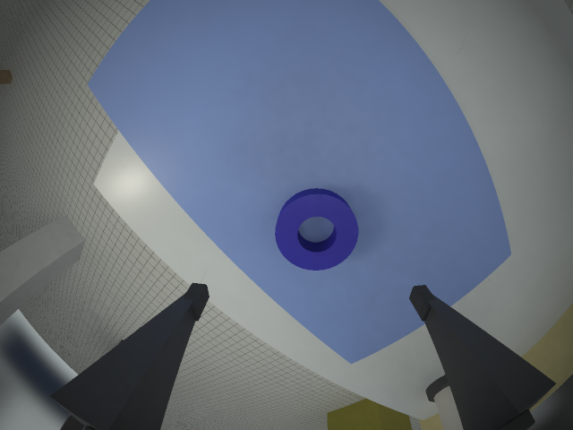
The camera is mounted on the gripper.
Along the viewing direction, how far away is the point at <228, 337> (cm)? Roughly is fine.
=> Depth: 113 cm.
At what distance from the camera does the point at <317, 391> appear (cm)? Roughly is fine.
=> The depth is 129 cm.
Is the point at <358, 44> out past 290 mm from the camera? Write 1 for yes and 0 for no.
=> 0
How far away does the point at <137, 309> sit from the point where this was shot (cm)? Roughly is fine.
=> Roughly 114 cm.
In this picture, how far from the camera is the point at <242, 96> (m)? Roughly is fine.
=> I'd say 0.17 m.
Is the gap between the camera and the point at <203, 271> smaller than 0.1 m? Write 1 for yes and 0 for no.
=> 0
